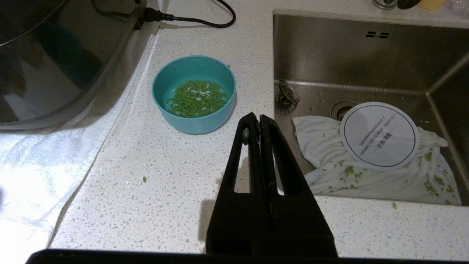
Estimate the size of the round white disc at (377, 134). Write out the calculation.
Actual size ≈ 18.0 cm
Edge pixels: (345, 115), (413, 156)
Apparent size = √((413 − 345)² + (156 − 115)²) = 79 px
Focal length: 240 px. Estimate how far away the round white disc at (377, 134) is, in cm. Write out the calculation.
Distance = focal length × actual size ÷ apparent size = 240 × 18.0 ÷ 79 = 54.7 cm
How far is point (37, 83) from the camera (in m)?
0.236
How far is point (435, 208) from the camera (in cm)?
29.1
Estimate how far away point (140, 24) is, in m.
0.422
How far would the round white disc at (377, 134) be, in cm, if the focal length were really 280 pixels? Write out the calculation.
Distance = focal length × actual size ÷ apparent size = 280 × 18.0 ÷ 79 = 63.8 cm
